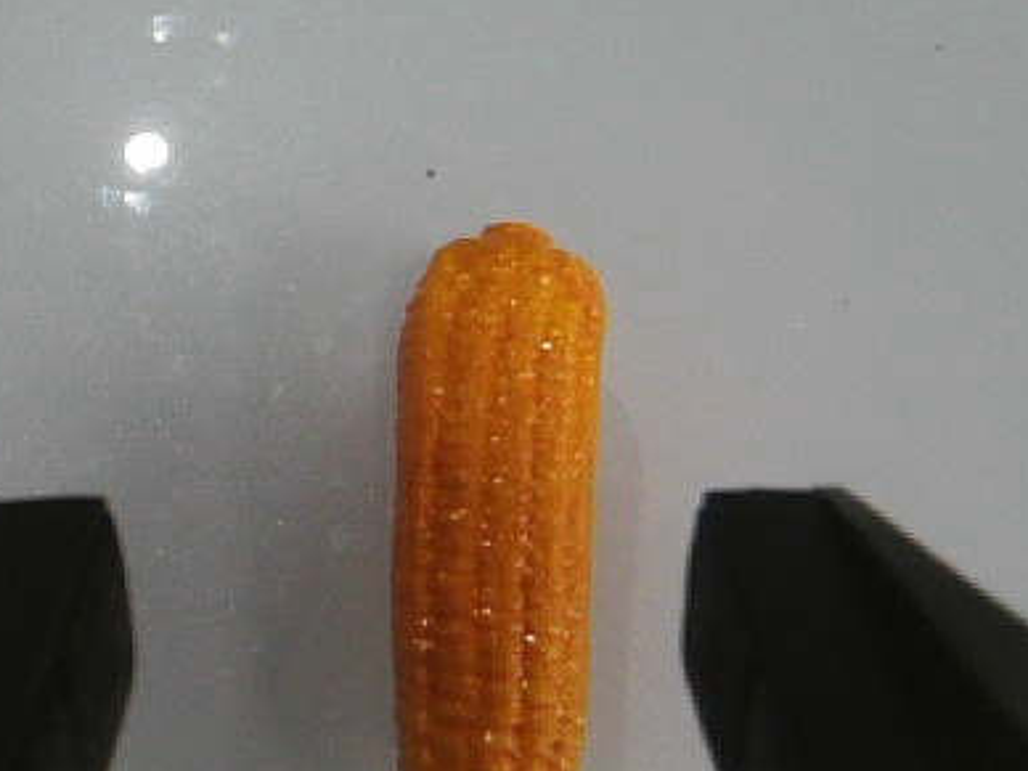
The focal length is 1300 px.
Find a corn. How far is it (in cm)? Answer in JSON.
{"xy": [499, 390], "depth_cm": 27.2}
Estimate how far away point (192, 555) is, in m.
0.303
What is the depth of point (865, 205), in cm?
34.1
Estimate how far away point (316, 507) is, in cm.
30.8
